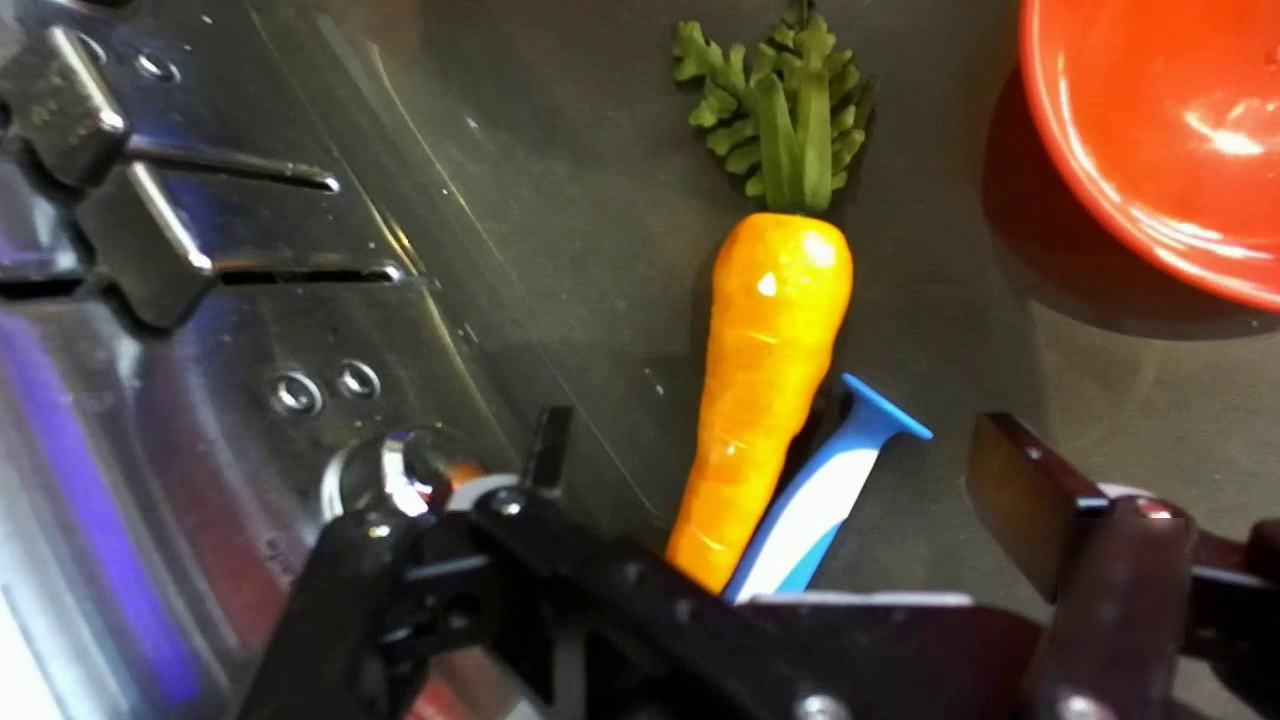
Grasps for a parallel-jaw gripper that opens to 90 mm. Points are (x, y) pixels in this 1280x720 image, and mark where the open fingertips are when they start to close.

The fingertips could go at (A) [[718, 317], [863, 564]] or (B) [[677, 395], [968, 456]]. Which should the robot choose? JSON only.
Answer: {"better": "B", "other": "finger_hits_object"}

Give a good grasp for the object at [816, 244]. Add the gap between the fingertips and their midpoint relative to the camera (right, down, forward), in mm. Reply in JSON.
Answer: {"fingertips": [[679, 382], [968, 436]], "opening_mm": 88, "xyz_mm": [54, 15, 228]}

